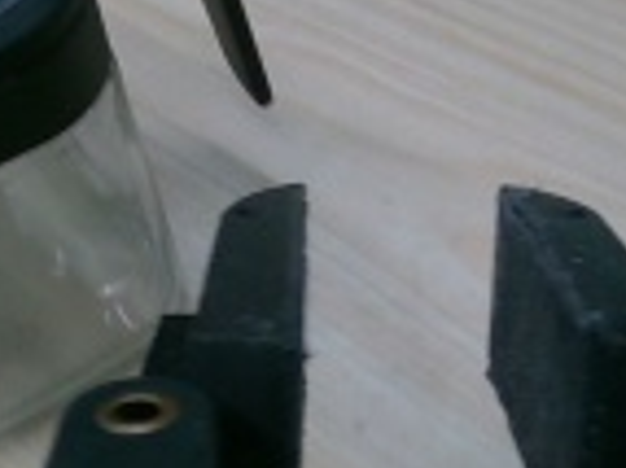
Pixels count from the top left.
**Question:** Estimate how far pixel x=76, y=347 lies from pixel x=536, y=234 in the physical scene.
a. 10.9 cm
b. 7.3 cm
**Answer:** a

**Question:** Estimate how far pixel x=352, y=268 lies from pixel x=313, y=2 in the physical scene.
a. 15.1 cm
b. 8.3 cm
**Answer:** b

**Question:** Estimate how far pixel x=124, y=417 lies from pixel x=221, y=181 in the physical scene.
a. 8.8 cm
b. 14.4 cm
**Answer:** b

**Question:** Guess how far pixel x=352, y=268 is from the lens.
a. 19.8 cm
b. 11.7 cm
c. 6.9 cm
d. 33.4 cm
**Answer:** a

